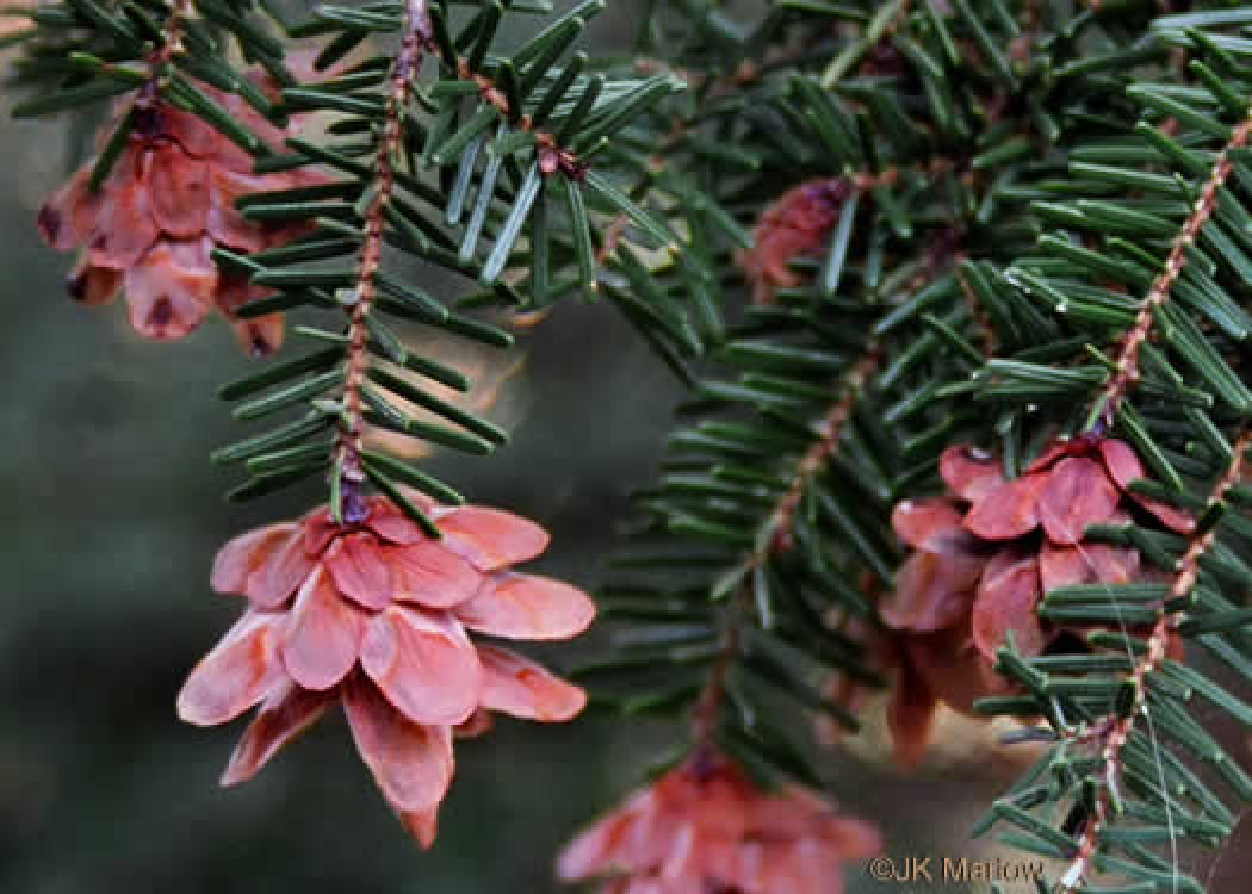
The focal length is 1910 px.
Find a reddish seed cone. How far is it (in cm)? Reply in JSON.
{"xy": [385, 642], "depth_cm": 14.7}
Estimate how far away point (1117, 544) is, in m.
0.153
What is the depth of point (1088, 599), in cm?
15.1
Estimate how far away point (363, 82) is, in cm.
15.6
